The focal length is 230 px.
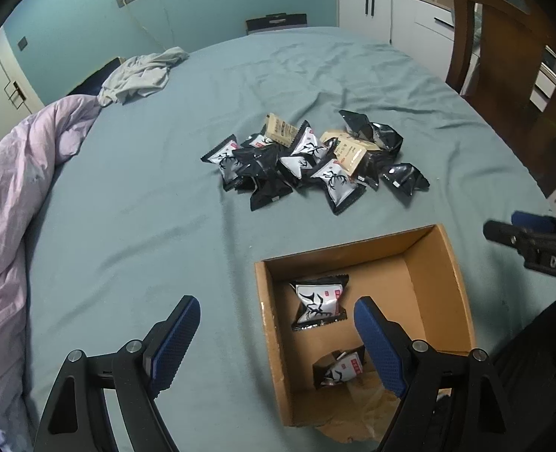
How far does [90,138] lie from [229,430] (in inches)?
28.43

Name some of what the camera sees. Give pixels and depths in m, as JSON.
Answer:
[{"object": "brown cardboard box", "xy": [454, 276], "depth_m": 0.163}, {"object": "teal bed", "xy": [138, 212], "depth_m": 0.301}]

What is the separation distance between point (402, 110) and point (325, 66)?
23.0 centimetres

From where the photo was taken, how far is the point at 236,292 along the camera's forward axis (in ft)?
0.776

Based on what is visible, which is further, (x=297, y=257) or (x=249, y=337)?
(x=249, y=337)

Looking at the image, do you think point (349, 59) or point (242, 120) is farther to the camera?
point (349, 59)

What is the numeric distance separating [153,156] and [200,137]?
0.095 metres

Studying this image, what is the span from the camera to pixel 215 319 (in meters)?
0.225

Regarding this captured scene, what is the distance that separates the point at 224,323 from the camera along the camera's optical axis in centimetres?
22.2

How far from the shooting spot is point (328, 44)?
55.2cm

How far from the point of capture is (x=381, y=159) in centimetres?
28.0

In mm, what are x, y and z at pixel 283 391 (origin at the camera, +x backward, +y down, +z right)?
(-131, 115, 4)

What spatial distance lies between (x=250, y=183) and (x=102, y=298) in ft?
0.866

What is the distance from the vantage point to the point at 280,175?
277mm

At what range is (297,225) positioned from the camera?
27.1 cm

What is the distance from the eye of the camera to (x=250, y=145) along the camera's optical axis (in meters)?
0.303

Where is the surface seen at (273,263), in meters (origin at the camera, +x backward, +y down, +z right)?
(-0.181, 0.029, -0.003)

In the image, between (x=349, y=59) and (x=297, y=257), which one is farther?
(x=349, y=59)
